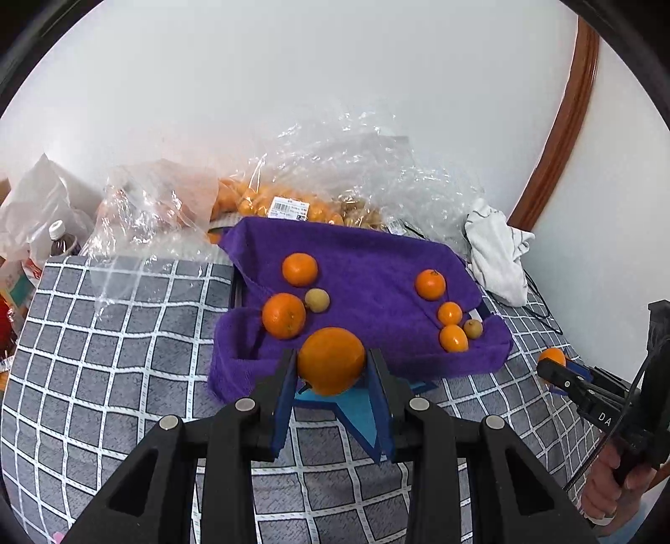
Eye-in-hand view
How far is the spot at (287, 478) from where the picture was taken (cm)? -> 15.1 cm.
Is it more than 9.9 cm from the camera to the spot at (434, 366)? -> Yes.
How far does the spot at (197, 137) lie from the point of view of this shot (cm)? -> 33.9 cm.
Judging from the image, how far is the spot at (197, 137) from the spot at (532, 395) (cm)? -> 66.2 cm.
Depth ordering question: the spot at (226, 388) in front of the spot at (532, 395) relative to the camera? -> Yes.
